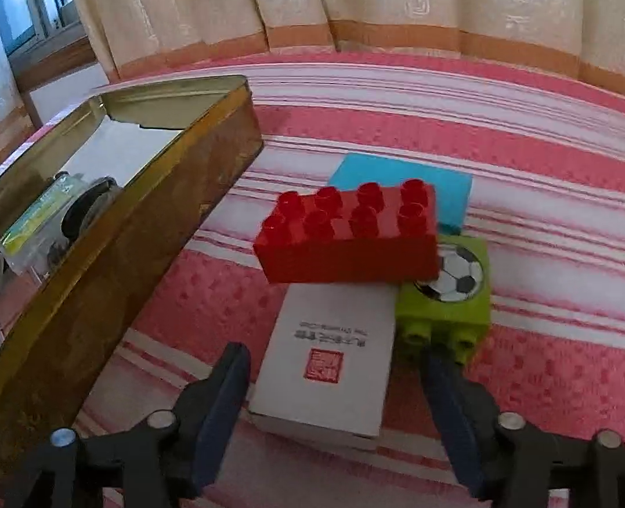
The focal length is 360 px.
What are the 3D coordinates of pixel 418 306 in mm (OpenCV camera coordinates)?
(34, 17, 111)

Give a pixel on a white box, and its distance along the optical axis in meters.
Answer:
(330, 363), 0.107 meters

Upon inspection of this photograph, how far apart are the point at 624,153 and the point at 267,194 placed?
284mm

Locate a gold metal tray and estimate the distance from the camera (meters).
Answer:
[109,258], 0.141 meters

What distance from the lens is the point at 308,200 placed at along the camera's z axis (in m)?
0.134

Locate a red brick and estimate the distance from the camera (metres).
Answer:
(347,232), 0.115 metres

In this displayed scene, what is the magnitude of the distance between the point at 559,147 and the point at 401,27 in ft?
0.788

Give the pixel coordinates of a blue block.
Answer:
[409, 169]

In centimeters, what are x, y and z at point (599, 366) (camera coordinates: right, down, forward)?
(11.9, 4.7, 10.8)

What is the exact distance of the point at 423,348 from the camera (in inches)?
4.35

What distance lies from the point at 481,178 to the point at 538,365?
0.121 m

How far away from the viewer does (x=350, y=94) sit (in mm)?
295

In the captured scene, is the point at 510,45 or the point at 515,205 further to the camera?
the point at 510,45

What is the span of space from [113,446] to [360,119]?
0.848ft

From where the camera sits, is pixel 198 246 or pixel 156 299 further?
pixel 198 246

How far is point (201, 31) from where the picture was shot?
417mm

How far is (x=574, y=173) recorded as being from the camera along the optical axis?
0.189 metres

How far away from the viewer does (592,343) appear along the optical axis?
0.115 meters

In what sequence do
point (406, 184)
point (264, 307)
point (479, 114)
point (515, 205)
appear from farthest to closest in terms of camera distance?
point (479, 114) → point (515, 205) → point (264, 307) → point (406, 184)

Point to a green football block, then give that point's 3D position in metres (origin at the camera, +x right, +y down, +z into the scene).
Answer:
(449, 299), at (0.045, 0.015, 0.110)

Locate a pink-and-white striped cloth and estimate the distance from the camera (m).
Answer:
(591, 264), 0.141 m

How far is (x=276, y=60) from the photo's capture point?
1.317 feet

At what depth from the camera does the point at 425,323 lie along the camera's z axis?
10.9cm
